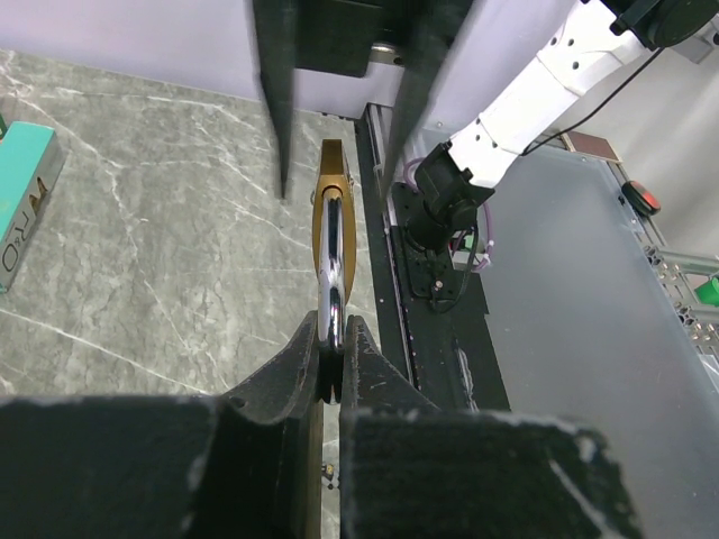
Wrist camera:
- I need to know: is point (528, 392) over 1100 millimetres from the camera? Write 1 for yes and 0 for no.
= 0
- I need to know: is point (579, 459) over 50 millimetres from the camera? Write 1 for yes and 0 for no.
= 0
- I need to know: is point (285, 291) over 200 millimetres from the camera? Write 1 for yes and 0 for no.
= 1
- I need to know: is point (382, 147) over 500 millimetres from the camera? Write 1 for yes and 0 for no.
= 1
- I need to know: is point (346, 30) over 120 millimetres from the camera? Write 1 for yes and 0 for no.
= 1
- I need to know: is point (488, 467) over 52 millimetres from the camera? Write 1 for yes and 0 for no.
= 0
